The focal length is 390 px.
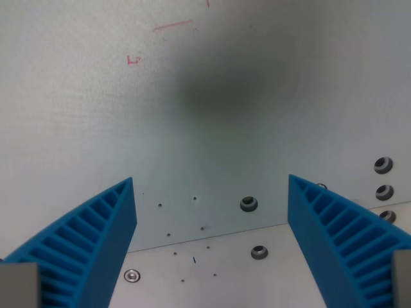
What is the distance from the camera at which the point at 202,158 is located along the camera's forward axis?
0.380m

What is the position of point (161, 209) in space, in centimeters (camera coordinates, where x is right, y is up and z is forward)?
(-4.7, -4.9, 40.4)

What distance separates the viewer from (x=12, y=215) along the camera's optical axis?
40.2 centimetres

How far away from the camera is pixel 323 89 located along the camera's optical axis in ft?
1.161

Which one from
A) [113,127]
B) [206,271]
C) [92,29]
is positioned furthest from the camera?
[206,271]

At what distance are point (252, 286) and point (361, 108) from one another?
228mm

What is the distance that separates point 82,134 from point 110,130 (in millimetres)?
27

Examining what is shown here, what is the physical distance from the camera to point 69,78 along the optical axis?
345 mm

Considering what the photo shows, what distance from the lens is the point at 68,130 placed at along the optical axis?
36.5 centimetres

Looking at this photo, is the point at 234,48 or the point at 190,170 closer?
the point at 234,48

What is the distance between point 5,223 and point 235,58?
28.5cm

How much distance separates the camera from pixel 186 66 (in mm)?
342

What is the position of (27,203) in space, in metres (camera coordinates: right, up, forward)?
(-0.180, -0.041, 0.396)

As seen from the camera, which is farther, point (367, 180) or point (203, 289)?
point (203, 289)

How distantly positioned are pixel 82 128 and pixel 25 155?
0.210 ft

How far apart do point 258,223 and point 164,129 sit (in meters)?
0.143

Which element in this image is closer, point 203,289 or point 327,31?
point 327,31

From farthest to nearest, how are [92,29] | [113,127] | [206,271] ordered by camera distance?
1. [206,271]
2. [113,127]
3. [92,29]

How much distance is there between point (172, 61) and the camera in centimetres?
34.0

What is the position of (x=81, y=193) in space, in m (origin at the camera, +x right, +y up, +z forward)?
(-0.126, -0.031, 0.393)

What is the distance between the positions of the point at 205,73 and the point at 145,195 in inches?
5.42

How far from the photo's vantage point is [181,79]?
0.347 metres

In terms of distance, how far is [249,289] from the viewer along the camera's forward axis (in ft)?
1.475
